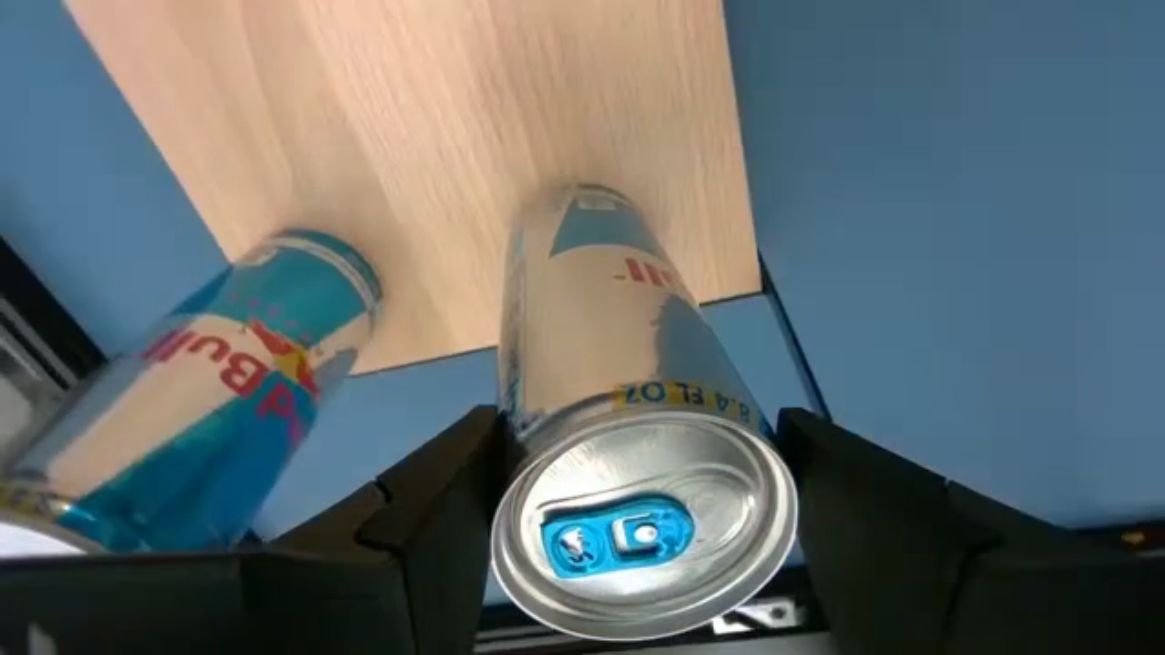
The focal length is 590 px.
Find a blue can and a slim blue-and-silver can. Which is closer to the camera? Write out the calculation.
Blue can: at (148, 473), depth: about 12.5 cm
Slim blue-and-silver can: at (645, 521), depth: about 9.3 cm
Compare the depths: 9.3 < 12.5
Answer: slim blue-and-silver can
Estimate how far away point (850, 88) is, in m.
0.219
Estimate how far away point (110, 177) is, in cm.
25.2
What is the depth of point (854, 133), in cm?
22.7
